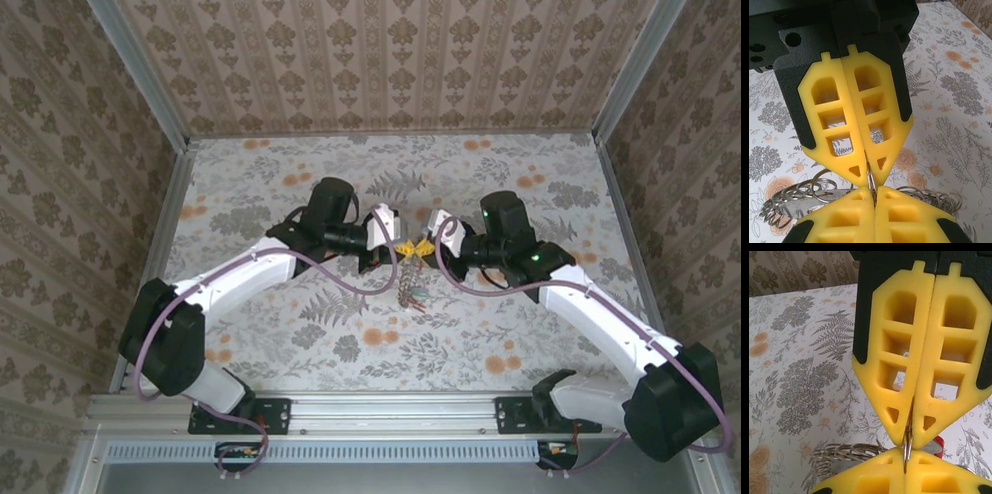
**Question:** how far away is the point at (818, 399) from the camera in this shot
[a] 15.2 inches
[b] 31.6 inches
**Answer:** [a] 15.2 inches

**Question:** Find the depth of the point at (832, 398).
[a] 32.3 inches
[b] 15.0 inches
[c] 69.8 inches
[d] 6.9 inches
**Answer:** [b] 15.0 inches

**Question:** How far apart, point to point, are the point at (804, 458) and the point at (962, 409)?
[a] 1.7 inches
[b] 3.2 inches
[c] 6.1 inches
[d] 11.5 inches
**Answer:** [d] 11.5 inches

